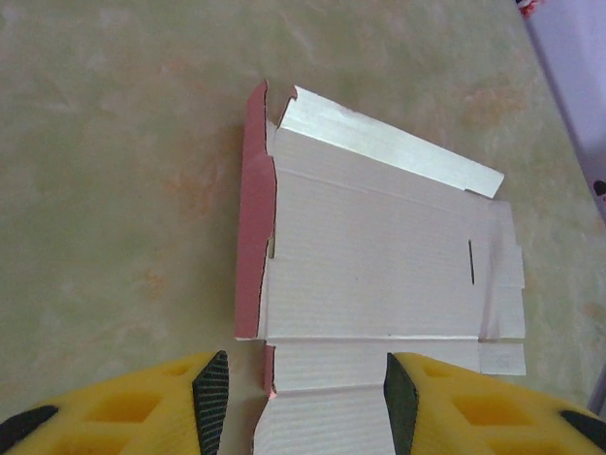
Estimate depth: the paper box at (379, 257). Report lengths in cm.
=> about 26.7 centimeters
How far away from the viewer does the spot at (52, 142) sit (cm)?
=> about 16.8 centimeters
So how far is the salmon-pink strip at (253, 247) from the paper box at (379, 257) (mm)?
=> about 116 millimeters
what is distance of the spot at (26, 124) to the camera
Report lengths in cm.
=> about 16.4 centimeters
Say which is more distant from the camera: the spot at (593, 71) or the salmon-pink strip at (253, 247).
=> the spot at (593, 71)
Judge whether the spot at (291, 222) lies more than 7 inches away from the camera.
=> yes
